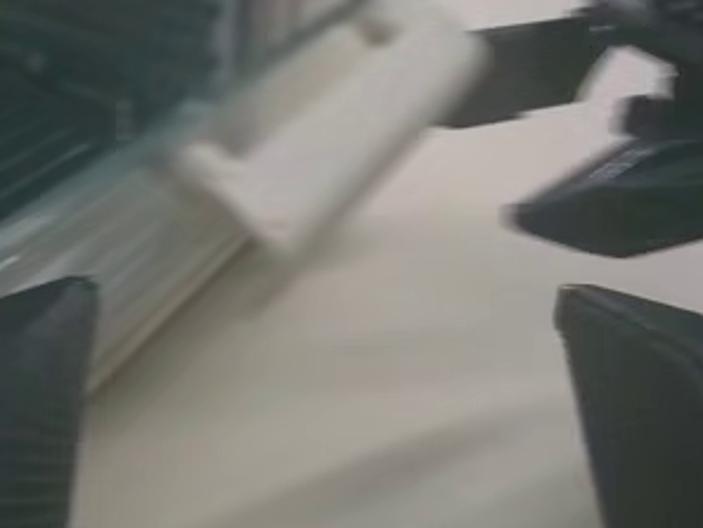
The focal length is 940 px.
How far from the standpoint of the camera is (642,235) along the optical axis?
242 millimetres

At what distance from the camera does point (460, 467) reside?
1.034 feet

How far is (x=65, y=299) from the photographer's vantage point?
0.292 feet

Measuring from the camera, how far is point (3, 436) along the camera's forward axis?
0.222ft

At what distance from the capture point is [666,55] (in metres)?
0.280

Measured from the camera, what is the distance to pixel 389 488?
304mm

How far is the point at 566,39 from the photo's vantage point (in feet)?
1.021

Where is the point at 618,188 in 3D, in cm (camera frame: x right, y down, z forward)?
(6.6, -1.9, 23.7)

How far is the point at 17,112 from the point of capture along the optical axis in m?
0.408

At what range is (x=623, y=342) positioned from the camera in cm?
8.9
